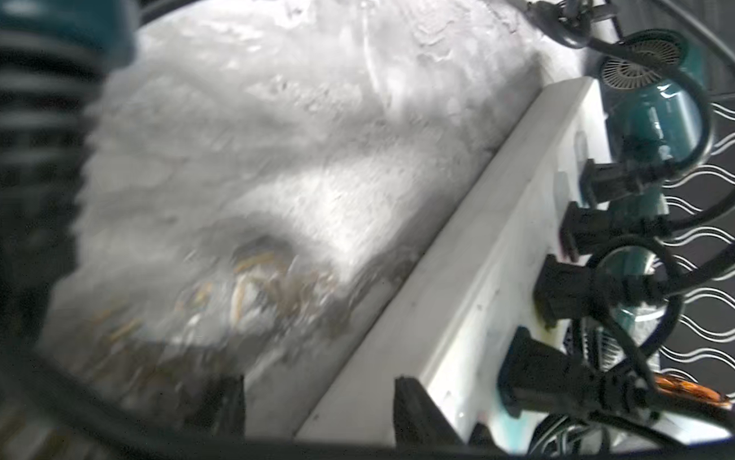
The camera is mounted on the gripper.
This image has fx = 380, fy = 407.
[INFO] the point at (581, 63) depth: 329 mm
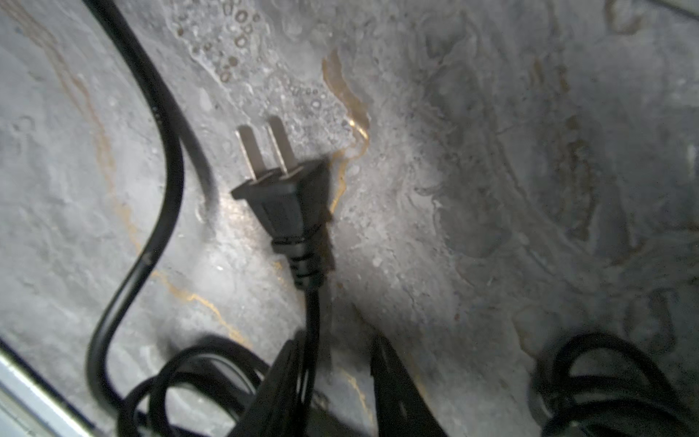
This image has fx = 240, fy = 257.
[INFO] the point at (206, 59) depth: 83 mm
